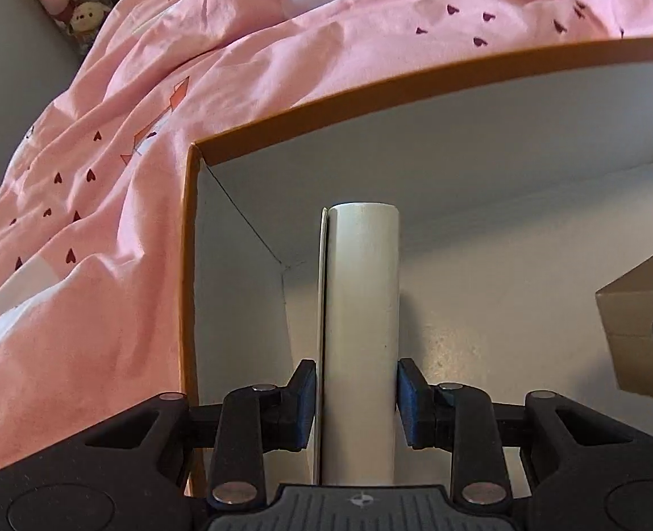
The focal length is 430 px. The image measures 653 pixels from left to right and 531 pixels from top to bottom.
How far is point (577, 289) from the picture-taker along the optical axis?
0.707ft

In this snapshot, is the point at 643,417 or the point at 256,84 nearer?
the point at 643,417

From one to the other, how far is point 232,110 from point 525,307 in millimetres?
263

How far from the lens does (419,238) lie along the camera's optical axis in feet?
0.852

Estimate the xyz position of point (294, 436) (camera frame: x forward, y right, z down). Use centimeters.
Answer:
(9.9, -0.8, 4.2)

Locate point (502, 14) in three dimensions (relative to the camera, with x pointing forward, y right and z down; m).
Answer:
(0.277, 0.138, -0.204)

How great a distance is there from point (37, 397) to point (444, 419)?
23.7 centimetres

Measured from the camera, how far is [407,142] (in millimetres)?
201

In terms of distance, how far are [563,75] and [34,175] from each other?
1.637 feet

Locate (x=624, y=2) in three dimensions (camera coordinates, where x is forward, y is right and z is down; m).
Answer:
(0.236, 0.242, -0.222)

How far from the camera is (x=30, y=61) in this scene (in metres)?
1.285

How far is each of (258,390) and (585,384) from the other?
0.593 ft

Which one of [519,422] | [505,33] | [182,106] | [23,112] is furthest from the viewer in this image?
[23,112]

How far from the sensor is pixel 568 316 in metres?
0.211

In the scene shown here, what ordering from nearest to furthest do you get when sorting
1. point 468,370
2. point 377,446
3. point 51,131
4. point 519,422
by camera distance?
point 519,422
point 377,446
point 468,370
point 51,131

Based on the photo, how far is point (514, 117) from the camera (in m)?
0.192

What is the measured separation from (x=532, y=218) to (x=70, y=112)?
0.564 metres

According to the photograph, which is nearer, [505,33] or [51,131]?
[505,33]

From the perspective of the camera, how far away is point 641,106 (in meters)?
0.186

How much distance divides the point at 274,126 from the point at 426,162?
0.271ft

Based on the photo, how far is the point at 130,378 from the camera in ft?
0.856

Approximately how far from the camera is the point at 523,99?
182 millimetres

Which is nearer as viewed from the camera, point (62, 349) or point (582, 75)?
point (582, 75)
